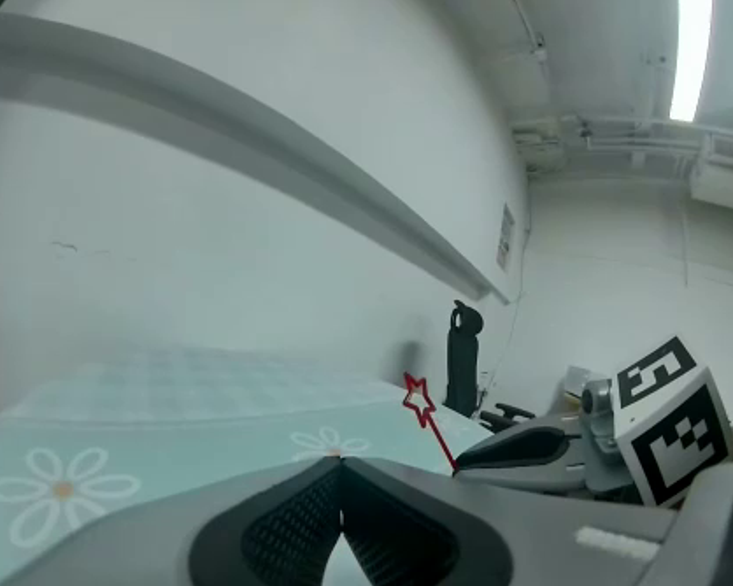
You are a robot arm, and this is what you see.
1. What's the distance from my viewpoint to the point at column 384, row 92? Measure in millimeters. No need to be exact.
It's 1012 mm away.
2. Tell me: the point at column 249, row 281 or the point at column 514, row 255, which is nearer the camera?
Closer: the point at column 249, row 281
3. Camera distance of the point at column 148, row 486? Measure in millimeters. No need to be exact.
It's roughly 183 mm from the lens.
4. dist the point at column 425, row 113 to the point at column 249, row 281? Measure in millimeters. No need to be exact.
Close to 1188 mm.
